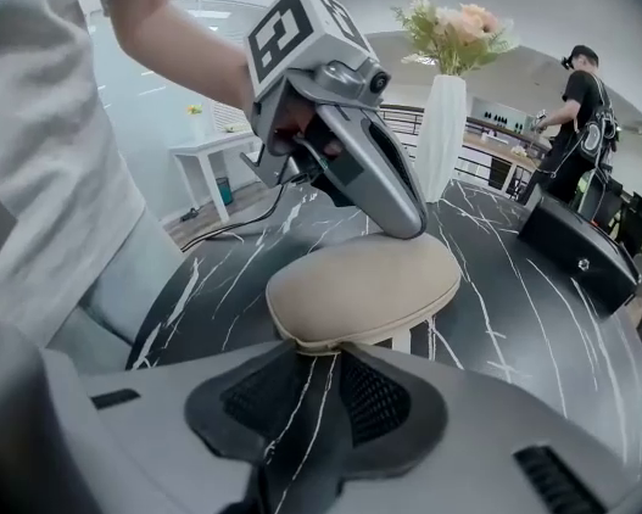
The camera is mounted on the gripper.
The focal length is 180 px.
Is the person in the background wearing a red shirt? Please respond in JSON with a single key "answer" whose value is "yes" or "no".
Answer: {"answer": "no"}
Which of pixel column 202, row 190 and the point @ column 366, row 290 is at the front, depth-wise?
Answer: the point @ column 366, row 290
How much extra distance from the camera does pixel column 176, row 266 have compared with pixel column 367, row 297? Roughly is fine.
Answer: 3 inches
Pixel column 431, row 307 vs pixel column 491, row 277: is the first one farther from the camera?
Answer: no
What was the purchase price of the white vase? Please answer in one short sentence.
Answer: The price of the vase cannot be determined from the photo.
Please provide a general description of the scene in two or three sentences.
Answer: A dark table with white marble-like veining holds a beige, rounded object, a white vase of flowers and a black box. A person in a light-coloured shirt holds a grey device bearing a black-and-white square marker over the beige object. In the background, another person dressed in black and wearing a cap stands in a bright indoor space, and a white table is visible on the left.
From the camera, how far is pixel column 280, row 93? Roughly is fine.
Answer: 3 inches
